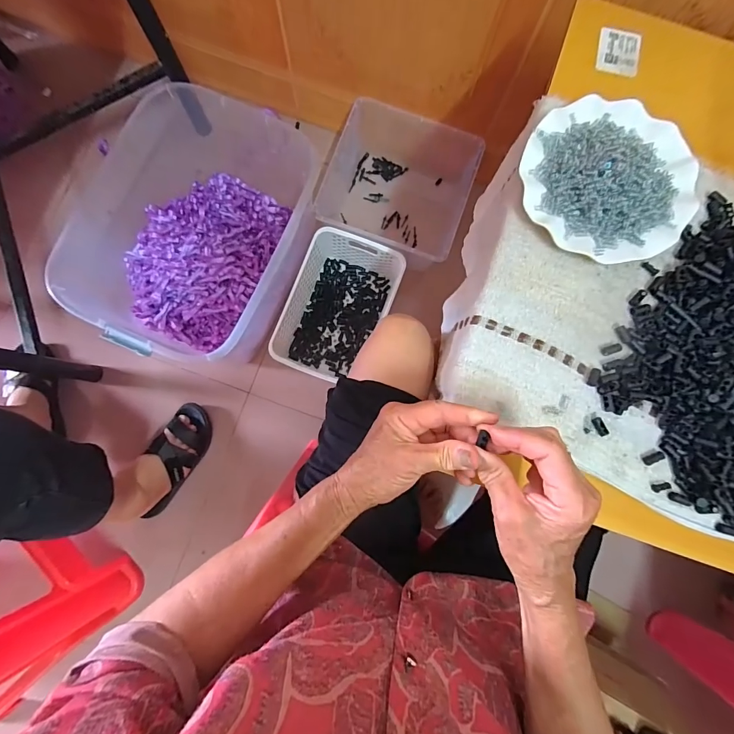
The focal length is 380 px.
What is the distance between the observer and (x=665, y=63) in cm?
46.3

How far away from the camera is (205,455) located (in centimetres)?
84.7

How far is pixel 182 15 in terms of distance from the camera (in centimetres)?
77.8

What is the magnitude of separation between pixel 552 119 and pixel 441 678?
54.1cm

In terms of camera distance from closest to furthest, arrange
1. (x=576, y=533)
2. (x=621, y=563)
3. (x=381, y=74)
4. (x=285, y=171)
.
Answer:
(x=576, y=533), (x=381, y=74), (x=621, y=563), (x=285, y=171)

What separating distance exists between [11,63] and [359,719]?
1422 millimetres

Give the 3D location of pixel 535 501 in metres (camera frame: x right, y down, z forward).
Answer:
(0.126, 0.101, 0.285)

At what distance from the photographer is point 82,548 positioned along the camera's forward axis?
2.362 ft

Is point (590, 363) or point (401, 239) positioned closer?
point (590, 363)

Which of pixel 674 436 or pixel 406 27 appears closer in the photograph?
pixel 674 436

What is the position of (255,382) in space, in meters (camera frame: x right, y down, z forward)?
(-0.257, 0.035, 0.876)

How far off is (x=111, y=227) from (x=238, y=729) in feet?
3.332

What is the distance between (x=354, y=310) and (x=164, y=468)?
535mm

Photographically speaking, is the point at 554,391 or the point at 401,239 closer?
the point at 554,391

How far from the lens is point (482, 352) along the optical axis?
39.5cm

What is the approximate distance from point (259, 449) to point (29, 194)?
0.799 meters

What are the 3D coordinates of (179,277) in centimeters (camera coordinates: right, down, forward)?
(-38.7, -18.4, 78.3)

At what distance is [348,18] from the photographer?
2.202 feet

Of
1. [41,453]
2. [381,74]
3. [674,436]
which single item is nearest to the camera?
[674,436]

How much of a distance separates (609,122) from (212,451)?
87.7 cm

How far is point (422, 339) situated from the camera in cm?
45.2

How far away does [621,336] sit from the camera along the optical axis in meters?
0.396

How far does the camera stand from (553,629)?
0.289m
